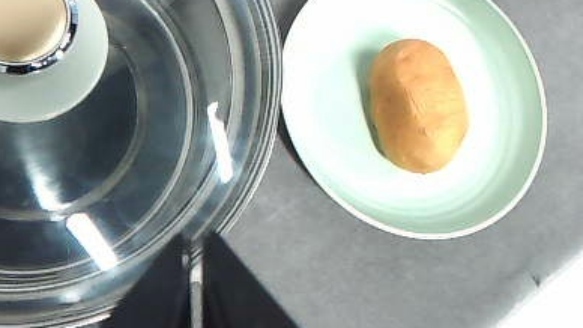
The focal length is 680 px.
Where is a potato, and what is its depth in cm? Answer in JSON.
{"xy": [418, 107], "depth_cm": 45.5}
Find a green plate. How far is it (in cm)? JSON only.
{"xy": [377, 5], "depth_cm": 53.5}
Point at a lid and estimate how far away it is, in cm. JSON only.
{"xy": [11, 80], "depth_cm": 28.3}
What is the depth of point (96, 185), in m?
0.422
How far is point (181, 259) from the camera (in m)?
0.109
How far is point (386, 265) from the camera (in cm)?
48.3
